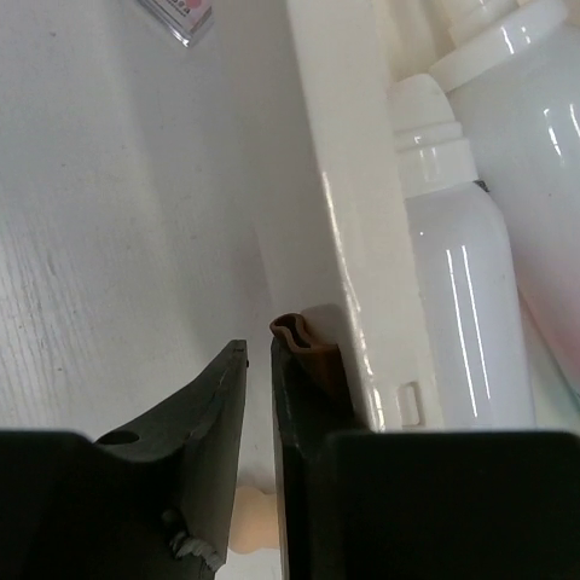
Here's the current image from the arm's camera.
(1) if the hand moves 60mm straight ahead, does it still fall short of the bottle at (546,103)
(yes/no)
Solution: No
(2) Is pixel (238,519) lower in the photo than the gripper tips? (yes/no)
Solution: Yes
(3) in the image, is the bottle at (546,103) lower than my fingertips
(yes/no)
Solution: No
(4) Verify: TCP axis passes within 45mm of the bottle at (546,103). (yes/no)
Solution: No
